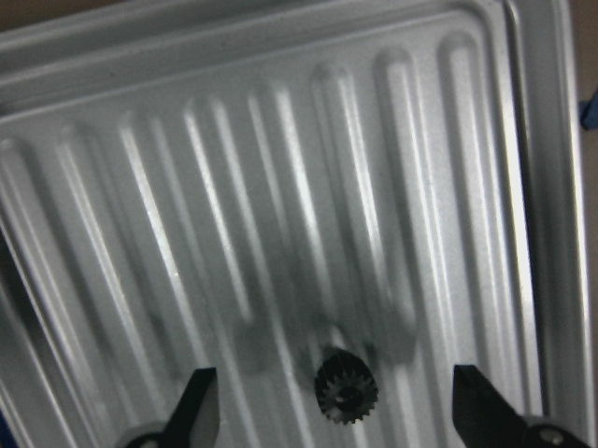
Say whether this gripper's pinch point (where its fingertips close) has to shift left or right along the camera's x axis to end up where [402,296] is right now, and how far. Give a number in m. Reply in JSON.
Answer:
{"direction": "right", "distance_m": 0.025}

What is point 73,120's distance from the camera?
0.134m

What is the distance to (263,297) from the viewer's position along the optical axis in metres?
0.153

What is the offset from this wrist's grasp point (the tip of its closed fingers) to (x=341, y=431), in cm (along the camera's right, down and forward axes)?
(0.4, 2.3, 1.0)

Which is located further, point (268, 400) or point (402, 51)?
point (268, 400)

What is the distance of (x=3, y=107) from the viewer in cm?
13.2

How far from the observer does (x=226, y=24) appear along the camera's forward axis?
13.0cm

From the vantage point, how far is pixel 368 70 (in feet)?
0.448

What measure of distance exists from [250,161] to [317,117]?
0.026 metres

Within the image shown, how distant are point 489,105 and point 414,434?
128mm

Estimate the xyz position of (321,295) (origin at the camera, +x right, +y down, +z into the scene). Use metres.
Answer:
(0.006, 0.027, 0.155)

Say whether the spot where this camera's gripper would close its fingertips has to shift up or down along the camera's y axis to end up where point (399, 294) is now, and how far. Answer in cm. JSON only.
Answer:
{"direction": "up", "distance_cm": 3.3}

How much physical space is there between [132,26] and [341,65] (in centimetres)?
6.4

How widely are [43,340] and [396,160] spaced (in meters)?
0.138

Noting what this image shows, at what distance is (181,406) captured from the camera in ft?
0.397

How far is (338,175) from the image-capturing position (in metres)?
0.144

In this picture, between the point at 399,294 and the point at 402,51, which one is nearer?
the point at 402,51

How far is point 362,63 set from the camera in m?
0.136

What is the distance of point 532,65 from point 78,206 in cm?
15.5

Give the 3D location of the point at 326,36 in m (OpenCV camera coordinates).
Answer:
(0.007, -0.057, 0.133)

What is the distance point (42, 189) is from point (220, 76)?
0.223 feet

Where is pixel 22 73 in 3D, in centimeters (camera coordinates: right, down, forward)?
(-8.5, -4.5, 12.9)

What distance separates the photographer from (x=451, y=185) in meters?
0.148

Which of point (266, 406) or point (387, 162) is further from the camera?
point (266, 406)

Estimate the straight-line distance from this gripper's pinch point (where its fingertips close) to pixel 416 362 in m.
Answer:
0.033
